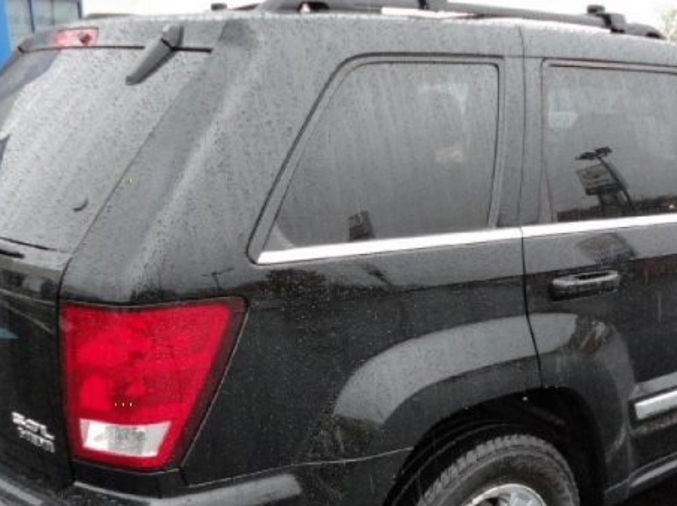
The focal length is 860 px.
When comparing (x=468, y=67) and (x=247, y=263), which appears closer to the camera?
(x=247, y=263)

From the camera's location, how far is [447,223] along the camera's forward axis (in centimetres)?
231

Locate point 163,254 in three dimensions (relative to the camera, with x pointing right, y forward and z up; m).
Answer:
(-0.37, 1.89, -0.01)

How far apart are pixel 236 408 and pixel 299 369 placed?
0.56 feet

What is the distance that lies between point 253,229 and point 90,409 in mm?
546

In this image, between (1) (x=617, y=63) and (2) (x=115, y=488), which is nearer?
(2) (x=115, y=488)

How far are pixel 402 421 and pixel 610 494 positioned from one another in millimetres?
1042

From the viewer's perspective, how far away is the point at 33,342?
206 centimetres

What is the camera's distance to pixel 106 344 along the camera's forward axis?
6.29ft

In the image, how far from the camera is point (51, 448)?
207 centimetres

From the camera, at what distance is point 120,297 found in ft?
6.14

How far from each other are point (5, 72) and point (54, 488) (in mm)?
1426

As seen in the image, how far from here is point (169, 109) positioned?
2.08 metres

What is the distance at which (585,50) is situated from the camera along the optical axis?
2741 millimetres

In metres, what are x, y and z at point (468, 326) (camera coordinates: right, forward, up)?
(0.34, 2.26, -0.19)

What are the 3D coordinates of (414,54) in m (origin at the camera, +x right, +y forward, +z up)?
(0.21, 2.35, 0.53)

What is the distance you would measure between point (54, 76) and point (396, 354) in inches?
49.1

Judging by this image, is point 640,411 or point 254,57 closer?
point 254,57

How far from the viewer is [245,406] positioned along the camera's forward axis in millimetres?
1956

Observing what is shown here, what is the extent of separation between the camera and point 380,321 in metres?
2.12

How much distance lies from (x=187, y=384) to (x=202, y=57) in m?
0.78
